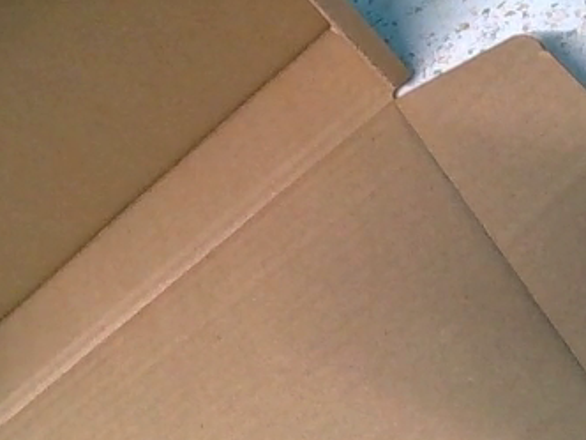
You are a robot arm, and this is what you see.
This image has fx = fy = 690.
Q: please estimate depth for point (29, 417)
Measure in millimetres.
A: 300 millimetres or so.
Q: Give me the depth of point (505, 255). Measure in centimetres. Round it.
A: Point (505, 255) sits about 20 centimetres away.
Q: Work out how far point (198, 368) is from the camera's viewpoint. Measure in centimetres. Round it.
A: Somewhere near 25 centimetres.
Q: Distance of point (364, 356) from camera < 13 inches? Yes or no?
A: Yes.
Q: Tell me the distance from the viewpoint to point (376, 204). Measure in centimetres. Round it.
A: Roughly 23 centimetres from the viewpoint.
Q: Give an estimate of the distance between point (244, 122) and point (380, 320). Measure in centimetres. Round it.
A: Best guess: 11 centimetres.
